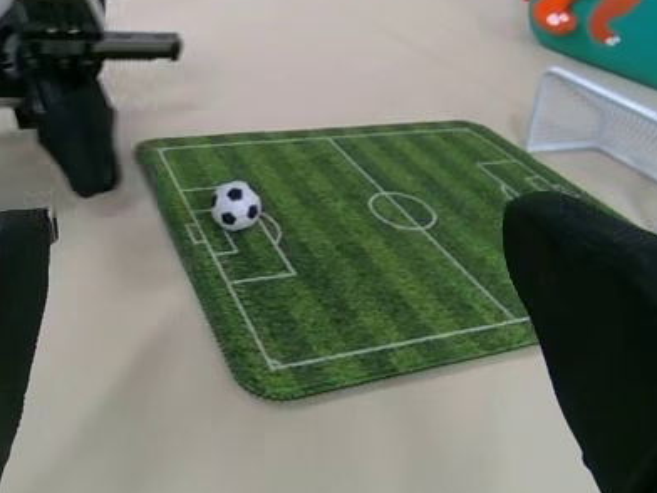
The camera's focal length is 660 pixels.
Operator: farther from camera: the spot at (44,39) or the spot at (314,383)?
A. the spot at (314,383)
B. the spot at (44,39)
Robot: B.
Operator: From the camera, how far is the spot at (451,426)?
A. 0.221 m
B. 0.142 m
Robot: A.
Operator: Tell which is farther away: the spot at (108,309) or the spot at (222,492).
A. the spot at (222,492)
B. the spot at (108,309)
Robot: B.
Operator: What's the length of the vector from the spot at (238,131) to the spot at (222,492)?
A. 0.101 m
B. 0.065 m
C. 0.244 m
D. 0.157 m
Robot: C.
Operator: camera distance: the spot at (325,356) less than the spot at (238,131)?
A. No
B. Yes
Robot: B.
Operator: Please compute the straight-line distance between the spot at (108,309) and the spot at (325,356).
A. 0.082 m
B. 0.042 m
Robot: A.
